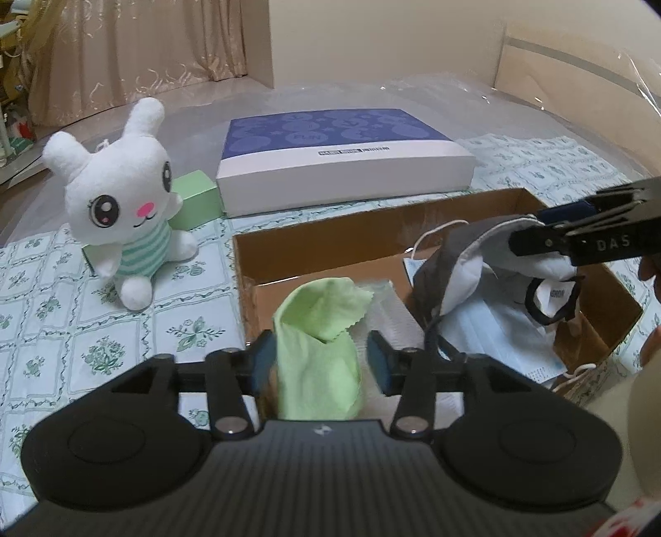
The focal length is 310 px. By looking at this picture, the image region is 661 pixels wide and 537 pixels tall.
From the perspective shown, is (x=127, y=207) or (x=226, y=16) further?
(x=226, y=16)

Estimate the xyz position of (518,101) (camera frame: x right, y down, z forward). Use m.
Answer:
(0.954, -0.775, 1.120)

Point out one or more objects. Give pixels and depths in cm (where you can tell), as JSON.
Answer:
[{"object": "shallow brown cardboard box", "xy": [313, 235], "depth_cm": 27.0}, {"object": "light green cloth", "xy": [318, 330]}, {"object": "pale blue surgical mask", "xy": [488, 335], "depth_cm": 22.6}, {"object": "green block", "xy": [193, 204], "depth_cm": 35.1}, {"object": "white plush rabbit", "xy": [123, 203], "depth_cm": 21.5}]

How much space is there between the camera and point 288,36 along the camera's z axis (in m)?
0.903

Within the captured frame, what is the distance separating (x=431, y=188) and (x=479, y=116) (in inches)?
22.88

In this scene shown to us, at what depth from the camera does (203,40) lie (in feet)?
4.247

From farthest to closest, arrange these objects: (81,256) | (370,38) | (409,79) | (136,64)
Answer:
1. (136,64)
2. (409,79)
3. (370,38)
4. (81,256)

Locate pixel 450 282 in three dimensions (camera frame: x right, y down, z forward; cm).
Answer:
(8.2, 1.3, 18.5)

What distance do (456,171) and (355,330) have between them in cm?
31.3

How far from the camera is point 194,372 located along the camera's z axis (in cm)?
8.4

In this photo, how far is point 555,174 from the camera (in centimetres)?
47.5

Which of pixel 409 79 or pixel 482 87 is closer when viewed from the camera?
pixel 409 79

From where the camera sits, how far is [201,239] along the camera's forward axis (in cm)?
35.1

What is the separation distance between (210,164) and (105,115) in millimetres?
1327

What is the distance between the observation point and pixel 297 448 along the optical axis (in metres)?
0.052

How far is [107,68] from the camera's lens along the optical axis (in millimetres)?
1151

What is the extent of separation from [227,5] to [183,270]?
1.657 meters

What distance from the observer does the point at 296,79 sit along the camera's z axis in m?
1.023
